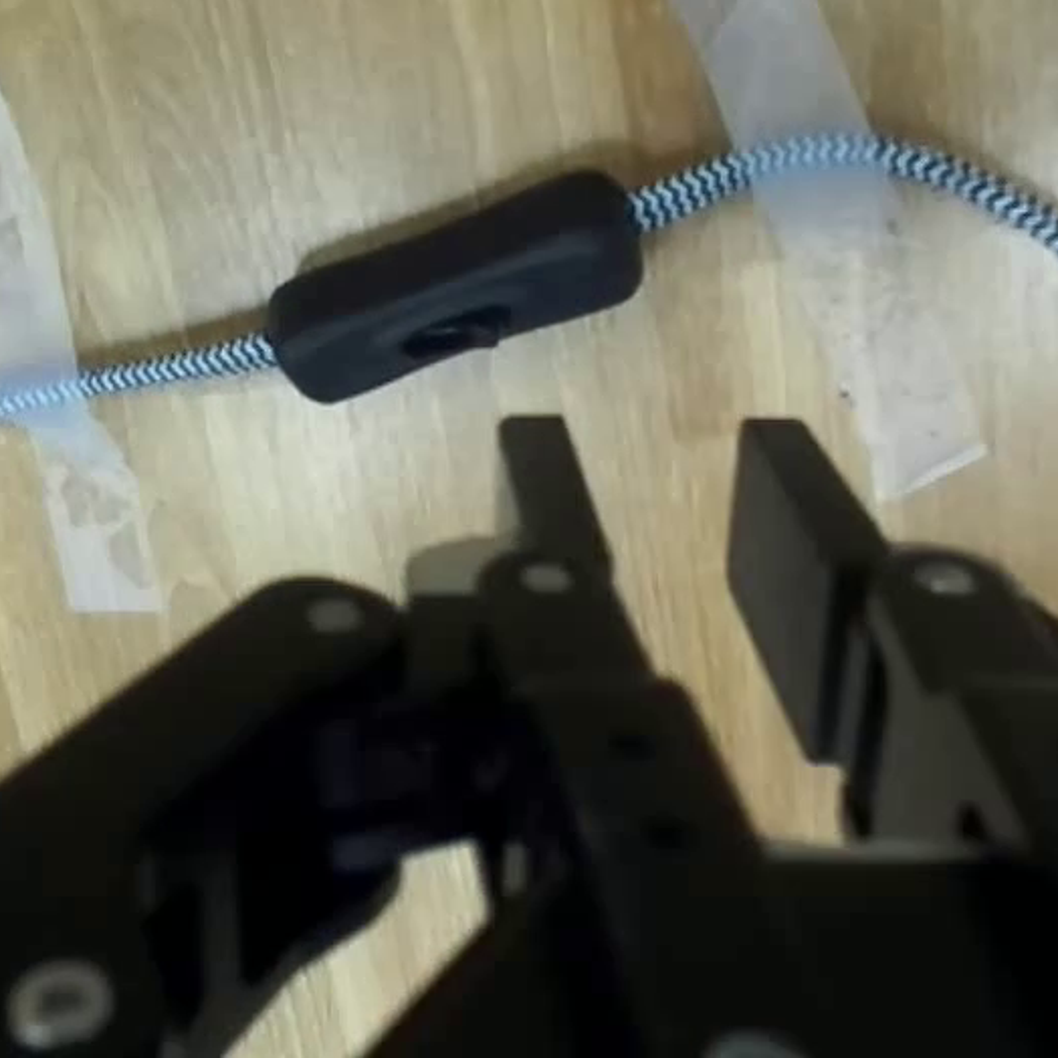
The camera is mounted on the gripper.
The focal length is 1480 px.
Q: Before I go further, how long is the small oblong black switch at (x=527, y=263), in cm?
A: I'd guess 5.8 centimeters.
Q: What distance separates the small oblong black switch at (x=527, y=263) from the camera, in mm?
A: About 217 millimeters from the camera.
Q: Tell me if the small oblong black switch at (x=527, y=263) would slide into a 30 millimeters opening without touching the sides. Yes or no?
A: Yes.
